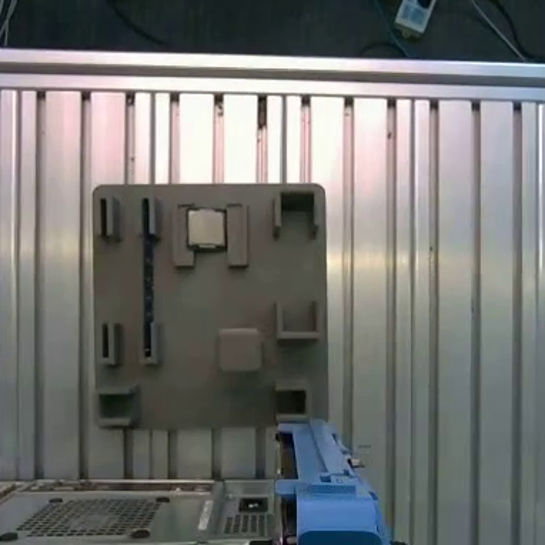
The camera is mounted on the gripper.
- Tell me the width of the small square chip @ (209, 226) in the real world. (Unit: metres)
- ~0.032 m.
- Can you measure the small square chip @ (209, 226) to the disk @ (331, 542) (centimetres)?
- ~41.1 cm.
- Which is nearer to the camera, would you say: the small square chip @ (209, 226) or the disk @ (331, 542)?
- The disk.
